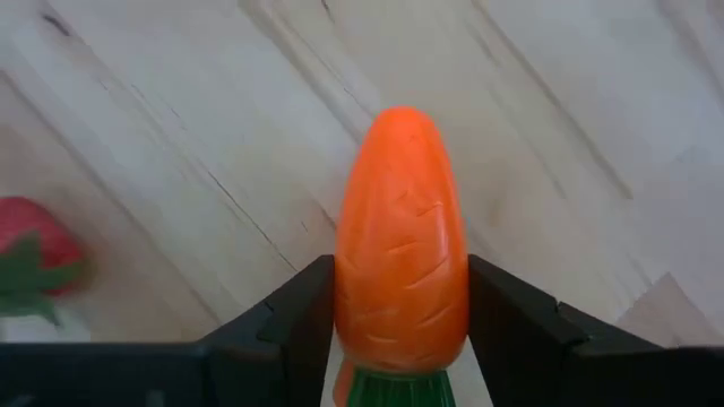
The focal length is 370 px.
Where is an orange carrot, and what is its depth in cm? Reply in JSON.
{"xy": [402, 242], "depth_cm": 9.4}
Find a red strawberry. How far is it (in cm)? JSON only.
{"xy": [28, 266], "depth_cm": 10.3}
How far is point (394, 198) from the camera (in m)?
0.097
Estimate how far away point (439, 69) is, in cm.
14.5
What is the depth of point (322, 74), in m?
0.136
